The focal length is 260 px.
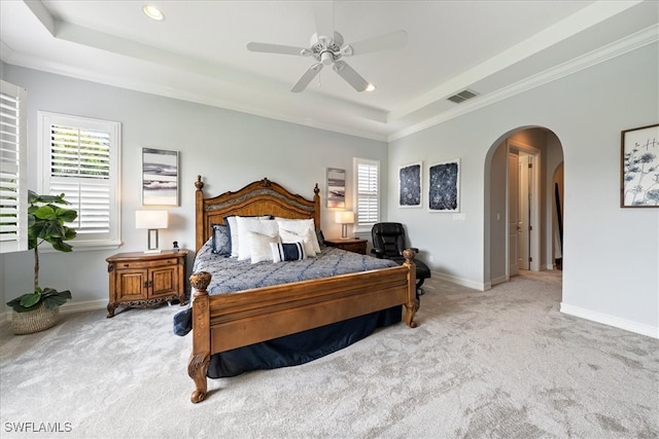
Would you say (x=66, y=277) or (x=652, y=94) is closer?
(x=652, y=94)

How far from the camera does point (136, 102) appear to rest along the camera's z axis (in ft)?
11.3

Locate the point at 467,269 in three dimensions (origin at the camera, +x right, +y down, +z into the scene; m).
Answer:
(2.26, 0.82, 4.18)

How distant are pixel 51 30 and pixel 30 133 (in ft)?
4.03

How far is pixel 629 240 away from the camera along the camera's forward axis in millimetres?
2607

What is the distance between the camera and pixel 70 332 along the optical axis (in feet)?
8.46

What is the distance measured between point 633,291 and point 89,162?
6265 millimetres

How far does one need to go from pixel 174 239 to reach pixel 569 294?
5153 millimetres

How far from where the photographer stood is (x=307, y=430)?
1.44 metres

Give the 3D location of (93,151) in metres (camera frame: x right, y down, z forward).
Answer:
(-2.97, -0.85, 3.21)

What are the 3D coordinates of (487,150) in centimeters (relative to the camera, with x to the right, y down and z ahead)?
(238, -104, 385)

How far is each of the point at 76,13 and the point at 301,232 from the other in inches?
123

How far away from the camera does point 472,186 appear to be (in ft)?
13.4

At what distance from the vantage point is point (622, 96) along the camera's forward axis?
2639 mm

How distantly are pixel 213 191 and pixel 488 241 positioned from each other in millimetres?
4356

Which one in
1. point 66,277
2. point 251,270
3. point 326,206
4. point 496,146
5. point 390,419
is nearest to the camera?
point 390,419

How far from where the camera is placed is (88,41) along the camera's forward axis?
103 inches

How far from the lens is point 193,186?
3797 mm

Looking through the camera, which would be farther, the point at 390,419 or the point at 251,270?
the point at 251,270

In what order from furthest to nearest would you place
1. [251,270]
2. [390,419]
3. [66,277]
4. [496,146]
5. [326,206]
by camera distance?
1. [326,206]
2. [496,146]
3. [66,277]
4. [251,270]
5. [390,419]

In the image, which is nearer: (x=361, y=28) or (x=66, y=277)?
(x=361, y=28)

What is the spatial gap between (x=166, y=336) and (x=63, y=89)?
10.5 ft

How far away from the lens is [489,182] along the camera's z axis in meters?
4.02
